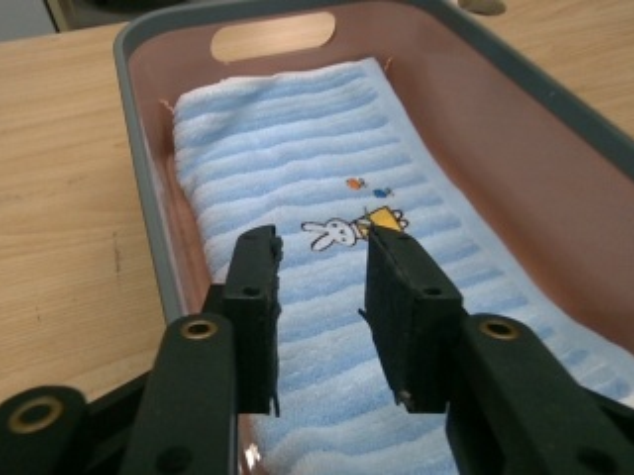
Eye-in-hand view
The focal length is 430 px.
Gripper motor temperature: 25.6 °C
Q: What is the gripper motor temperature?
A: The gripper motor temperature is 25.6 °C.
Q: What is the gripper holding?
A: Nothing, it's open and empty
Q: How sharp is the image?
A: Slightly soft and low resolution
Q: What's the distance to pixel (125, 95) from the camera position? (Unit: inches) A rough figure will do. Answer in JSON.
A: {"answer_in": 7}
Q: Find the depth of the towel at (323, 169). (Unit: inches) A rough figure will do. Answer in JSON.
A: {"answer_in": 10}
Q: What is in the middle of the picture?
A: It is a light blue ribbed towel with a cartoon rabbit on it.
